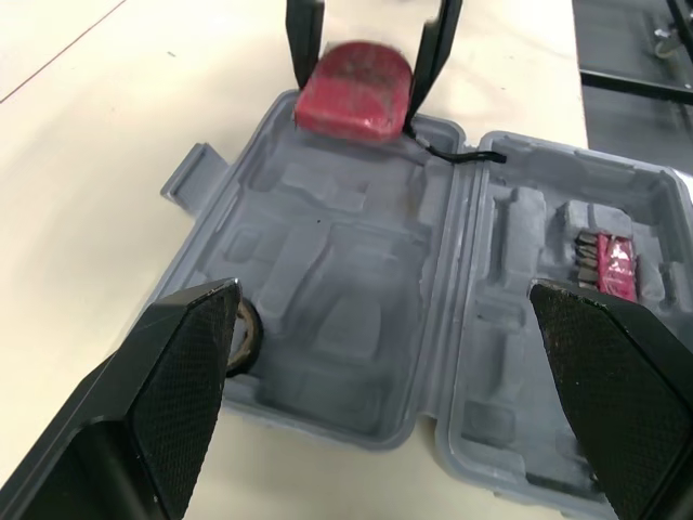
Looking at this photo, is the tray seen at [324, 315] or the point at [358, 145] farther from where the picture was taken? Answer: Between the tray seen at [324, 315] and the point at [358, 145], the object deeper in the scene is the point at [358, 145].
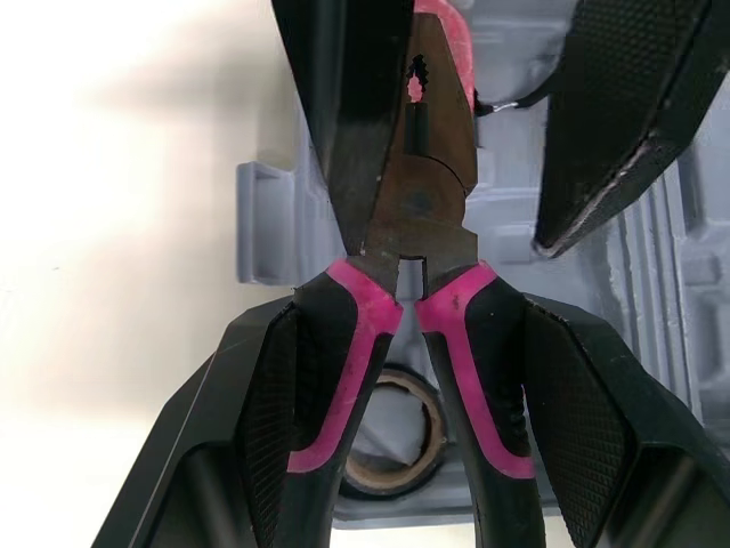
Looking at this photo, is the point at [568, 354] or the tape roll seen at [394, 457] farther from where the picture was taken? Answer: Between the point at [568, 354] and the tape roll seen at [394, 457], the object deeper in the scene is the tape roll seen at [394, 457].
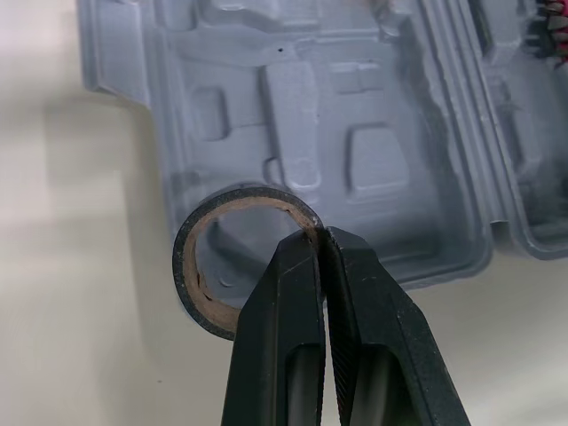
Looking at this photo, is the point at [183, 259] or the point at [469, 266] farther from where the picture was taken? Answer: Between the point at [183, 259] and the point at [469, 266], the object deeper in the scene is the point at [469, 266].
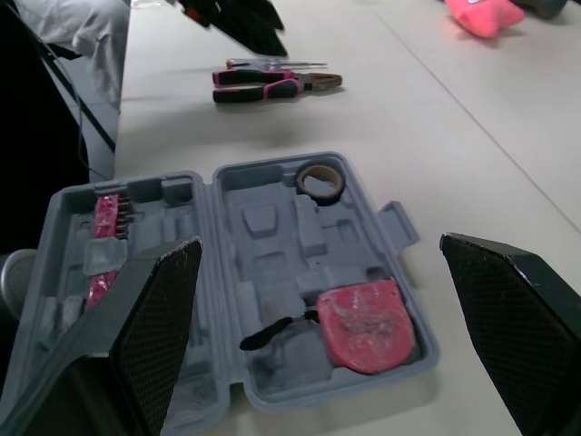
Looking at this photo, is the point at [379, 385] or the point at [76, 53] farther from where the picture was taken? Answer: Between the point at [379, 385] and the point at [76, 53], the object deeper in the scene is the point at [76, 53].
